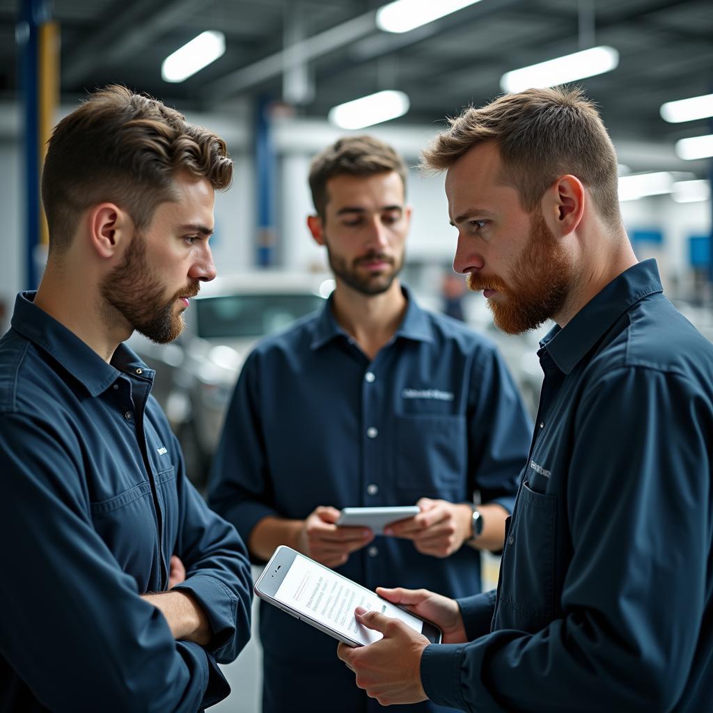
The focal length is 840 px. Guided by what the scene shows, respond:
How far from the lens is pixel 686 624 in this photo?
120 cm

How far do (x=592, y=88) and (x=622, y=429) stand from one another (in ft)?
51.9

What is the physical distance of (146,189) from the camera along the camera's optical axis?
153cm

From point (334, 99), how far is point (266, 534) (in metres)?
16.6

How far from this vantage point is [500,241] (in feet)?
5.09

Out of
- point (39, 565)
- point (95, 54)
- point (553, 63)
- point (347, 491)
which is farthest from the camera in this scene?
point (95, 54)

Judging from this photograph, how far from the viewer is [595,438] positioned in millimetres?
1278

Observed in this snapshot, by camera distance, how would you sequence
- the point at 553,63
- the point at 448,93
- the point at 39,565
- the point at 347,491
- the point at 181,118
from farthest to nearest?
the point at 448,93 > the point at 553,63 > the point at 347,491 > the point at 181,118 > the point at 39,565

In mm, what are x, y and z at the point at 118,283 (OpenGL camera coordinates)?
(-433, 133, -1530)

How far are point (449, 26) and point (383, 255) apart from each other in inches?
338

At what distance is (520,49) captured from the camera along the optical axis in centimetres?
1359

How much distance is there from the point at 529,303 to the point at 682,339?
0.33 metres

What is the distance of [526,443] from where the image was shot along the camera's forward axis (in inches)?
94.7

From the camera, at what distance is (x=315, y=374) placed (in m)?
2.48

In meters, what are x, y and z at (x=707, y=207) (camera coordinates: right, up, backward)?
(10.09, 4.29, -24.22)

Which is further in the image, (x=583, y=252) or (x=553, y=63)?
(x=553, y=63)

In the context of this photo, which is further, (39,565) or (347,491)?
(347,491)

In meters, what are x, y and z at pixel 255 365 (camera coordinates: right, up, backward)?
(-0.30, -0.03, -2.52)

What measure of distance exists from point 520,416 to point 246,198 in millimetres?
15126

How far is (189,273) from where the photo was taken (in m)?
1.65

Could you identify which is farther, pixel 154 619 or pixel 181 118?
pixel 181 118

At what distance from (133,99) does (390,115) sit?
11553mm

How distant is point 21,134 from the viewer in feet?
26.0
